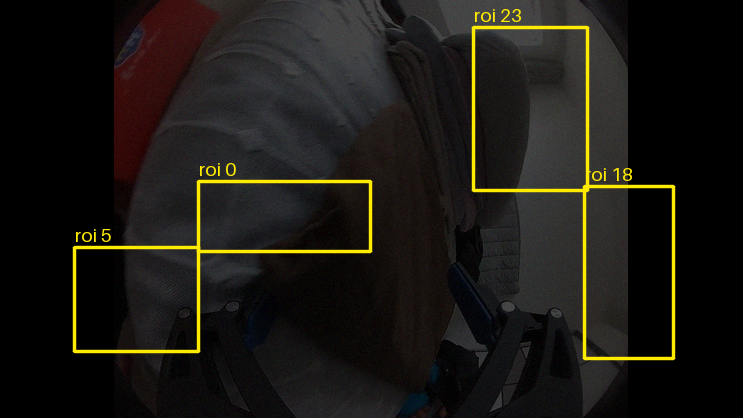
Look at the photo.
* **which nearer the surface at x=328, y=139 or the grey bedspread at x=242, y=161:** grey bedspread at x=242, y=161
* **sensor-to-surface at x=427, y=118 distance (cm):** 56.6
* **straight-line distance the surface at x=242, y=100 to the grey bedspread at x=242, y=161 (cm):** 4.3
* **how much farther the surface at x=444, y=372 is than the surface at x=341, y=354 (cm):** 36.2
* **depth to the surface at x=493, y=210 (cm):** 79.0
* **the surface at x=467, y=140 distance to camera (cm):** 59.6
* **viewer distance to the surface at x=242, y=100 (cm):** 9.2
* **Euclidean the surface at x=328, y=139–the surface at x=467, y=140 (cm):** 60.3
